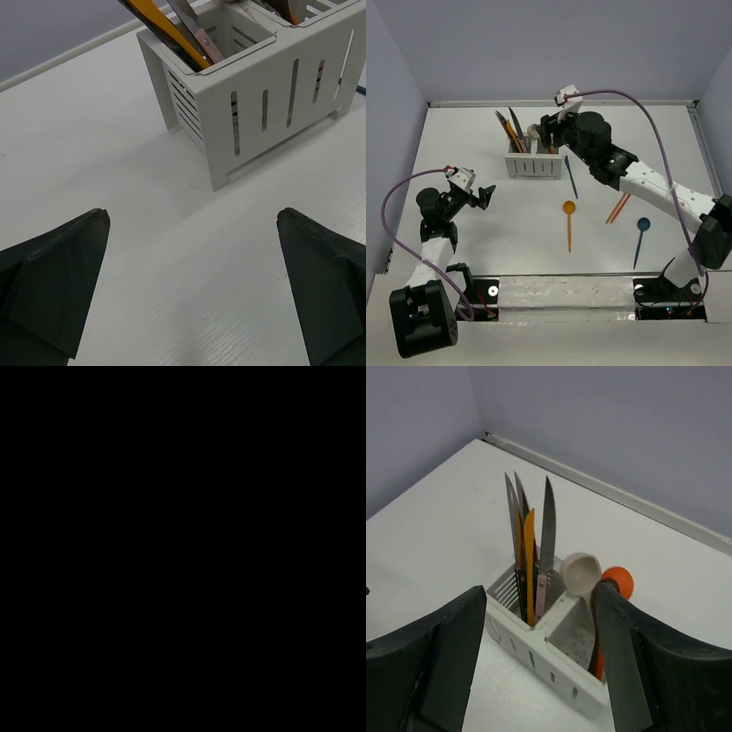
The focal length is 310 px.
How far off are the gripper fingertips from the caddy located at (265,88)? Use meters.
I'd put it at 0.149 metres.
